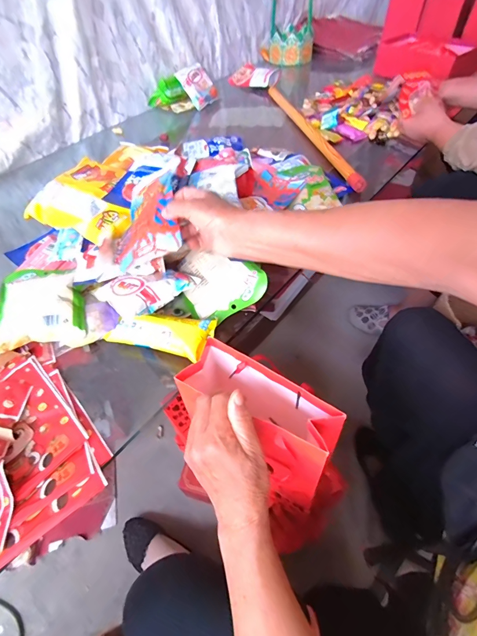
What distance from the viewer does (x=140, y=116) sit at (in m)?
1.071

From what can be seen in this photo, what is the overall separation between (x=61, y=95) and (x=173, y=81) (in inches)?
12.93

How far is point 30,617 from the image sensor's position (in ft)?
2.178

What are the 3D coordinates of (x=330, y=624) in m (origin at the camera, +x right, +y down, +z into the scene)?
(0.114, 0.382, 0.409)

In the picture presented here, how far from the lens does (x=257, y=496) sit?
303 millimetres

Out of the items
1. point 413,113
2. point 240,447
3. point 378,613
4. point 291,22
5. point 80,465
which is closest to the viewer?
point 240,447

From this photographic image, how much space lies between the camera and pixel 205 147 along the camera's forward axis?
826 mm

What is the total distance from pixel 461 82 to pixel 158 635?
125.3 centimetres

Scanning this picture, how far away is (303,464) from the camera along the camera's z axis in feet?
1.197

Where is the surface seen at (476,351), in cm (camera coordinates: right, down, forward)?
(36.4, 5.2, 50.0)

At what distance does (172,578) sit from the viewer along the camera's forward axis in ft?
1.225

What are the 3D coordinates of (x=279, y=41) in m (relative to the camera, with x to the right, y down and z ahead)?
(0.150, -1.014, 1.202)

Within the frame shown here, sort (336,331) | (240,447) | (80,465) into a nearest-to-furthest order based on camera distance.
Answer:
(240,447)
(80,465)
(336,331)

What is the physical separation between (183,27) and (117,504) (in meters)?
1.370

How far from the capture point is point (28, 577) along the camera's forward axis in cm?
69.7

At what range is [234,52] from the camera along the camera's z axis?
1.186m

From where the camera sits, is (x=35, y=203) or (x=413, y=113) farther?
(x=413, y=113)

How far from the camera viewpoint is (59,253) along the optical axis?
21.45 inches

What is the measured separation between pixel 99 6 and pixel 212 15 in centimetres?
40.1

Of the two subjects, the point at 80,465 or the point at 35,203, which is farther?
the point at 35,203

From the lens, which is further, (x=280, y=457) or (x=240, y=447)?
(x=280, y=457)

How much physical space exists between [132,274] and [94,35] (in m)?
0.790

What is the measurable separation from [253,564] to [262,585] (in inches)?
0.61
